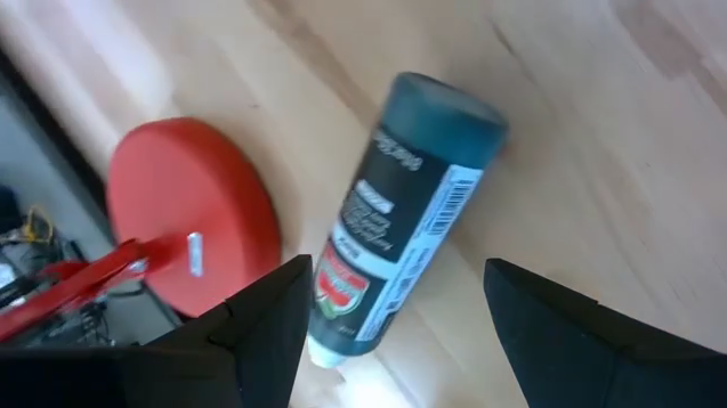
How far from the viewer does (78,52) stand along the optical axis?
11.13 inches

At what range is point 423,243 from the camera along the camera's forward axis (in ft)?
0.501

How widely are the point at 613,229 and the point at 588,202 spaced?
15mm

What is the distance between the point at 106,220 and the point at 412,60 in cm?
28.8

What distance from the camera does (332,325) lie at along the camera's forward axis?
18.1 centimetres

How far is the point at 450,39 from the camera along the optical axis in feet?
0.529

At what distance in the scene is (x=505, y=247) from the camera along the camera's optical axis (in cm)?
17.8

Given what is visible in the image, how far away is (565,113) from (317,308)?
0.142 m

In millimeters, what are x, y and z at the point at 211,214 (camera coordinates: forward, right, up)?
(229, -94, -7)

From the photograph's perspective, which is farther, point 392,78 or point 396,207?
point 392,78

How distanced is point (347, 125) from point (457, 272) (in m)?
0.097

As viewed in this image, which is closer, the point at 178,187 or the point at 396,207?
the point at 396,207

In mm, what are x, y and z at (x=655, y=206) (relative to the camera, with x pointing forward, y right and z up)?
(145, 116, -1)

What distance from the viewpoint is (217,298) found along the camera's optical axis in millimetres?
254

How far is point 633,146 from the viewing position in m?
0.142

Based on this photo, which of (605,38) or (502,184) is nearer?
(605,38)

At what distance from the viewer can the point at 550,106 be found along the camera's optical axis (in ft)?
0.497

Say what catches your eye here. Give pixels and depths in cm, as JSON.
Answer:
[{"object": "dark teal paint bottle", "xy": [396, 215], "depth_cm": 14.6}]
